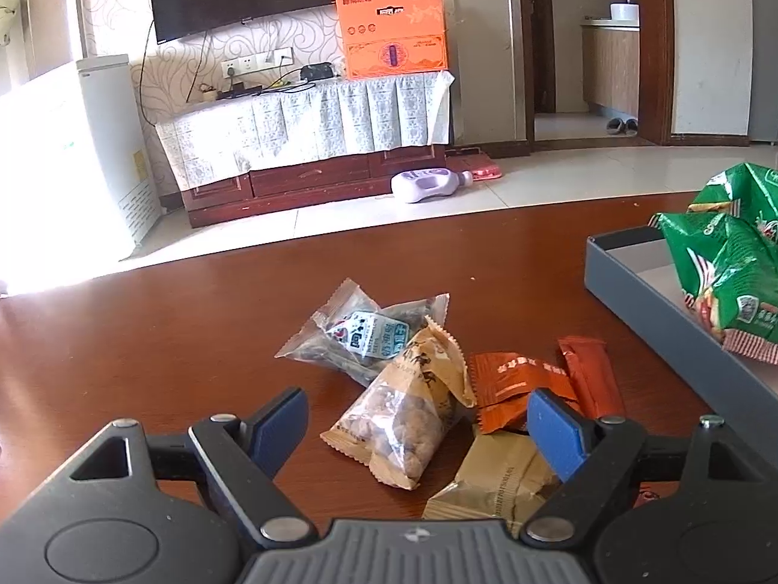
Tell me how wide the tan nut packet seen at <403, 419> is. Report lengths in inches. 1.8
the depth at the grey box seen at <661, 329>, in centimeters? 24.6
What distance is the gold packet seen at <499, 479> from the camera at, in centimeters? 16.9
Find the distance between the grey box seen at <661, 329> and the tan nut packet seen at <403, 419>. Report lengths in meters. 0.167
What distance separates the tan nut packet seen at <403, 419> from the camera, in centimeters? 20.1
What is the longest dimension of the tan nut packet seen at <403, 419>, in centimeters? 7.4
